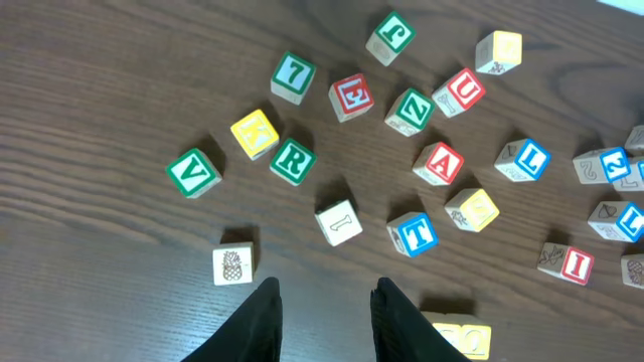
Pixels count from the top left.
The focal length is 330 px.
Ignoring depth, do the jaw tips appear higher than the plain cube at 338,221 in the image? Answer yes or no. No
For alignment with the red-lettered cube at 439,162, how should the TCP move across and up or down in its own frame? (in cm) right 10.5 and down 4.2
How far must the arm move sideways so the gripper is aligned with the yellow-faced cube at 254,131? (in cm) left 5.8
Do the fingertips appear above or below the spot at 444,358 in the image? Above
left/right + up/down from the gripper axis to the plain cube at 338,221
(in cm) right 1.3 and down 8.1
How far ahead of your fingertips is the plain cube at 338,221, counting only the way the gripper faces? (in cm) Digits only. 16.5
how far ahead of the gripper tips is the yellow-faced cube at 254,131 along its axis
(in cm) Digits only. 19.2
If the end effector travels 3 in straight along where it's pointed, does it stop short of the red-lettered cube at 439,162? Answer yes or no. Yes
